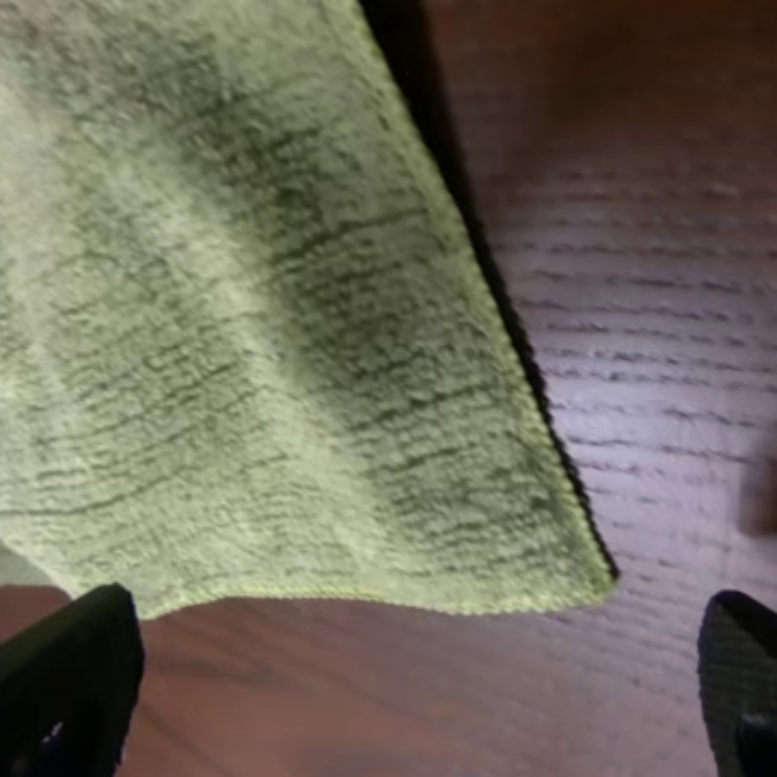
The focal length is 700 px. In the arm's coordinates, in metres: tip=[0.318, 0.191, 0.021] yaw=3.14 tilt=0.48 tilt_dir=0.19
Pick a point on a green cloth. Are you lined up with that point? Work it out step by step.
Green cloth: at (147, 370)
Where the gripper would land: (490, 519)
Gap right in the picture ≈ -0.070 m
Gap up in the picture ≈ 0.013 m
Picture right, in the arm's axes = (cos(yaw), sin(yaw)) = (cos(3.14), sin(3.14)) = (-1.000, 0.002)
Picture up, in the arm's axes = (-sin(yaw), cos(yaw)) = (-0.002, -1.000)
Move = gap right · picture right + gap up · picture up = -0.070 · (-1.000, 0.002) + 0.013 · (-0.002, -1.000) = (0.070, -0.013) m
Goal = tip + move = (0.318, 0.191) + (0.070, -0.013) = (0.388, 0.178) m
Length of the move = √(0.070² + (-0.013)²) = 0.071 m
Lined up (within 0.02 m)? 0.071 ≥ 0.02, so no
